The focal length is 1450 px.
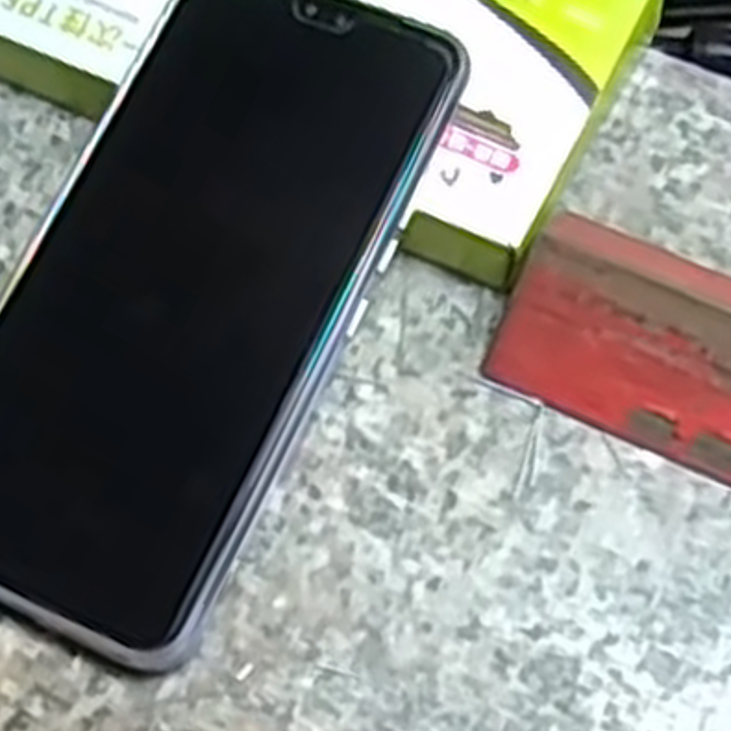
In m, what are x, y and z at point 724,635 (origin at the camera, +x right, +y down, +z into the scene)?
(0.075, 0.056, 0.310)

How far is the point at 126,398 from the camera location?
12.34 inches

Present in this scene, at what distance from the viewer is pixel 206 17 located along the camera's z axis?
344 millimetres

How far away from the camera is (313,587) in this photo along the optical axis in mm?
313

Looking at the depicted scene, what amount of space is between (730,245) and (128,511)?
15.9cm

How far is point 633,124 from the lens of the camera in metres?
0.37

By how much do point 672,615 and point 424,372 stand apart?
77mm

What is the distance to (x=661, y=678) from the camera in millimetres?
305

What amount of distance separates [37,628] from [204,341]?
0.07 meters

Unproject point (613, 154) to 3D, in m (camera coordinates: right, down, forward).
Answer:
(0.062, -0.053, 0.368)

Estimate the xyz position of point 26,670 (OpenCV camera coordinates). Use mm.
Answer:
(-71, 64, 303)

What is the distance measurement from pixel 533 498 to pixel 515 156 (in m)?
0.08

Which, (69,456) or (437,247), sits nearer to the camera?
(69,456)

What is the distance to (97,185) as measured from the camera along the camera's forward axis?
333 millimetres

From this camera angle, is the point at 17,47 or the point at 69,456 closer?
the point at 69,456

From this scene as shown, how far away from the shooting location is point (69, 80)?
1.194ft

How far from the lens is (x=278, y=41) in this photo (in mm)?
339

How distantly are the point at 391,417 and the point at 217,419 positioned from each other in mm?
44

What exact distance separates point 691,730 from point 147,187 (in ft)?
0.55

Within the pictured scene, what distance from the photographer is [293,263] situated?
31.8cm

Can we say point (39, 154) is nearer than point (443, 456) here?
No
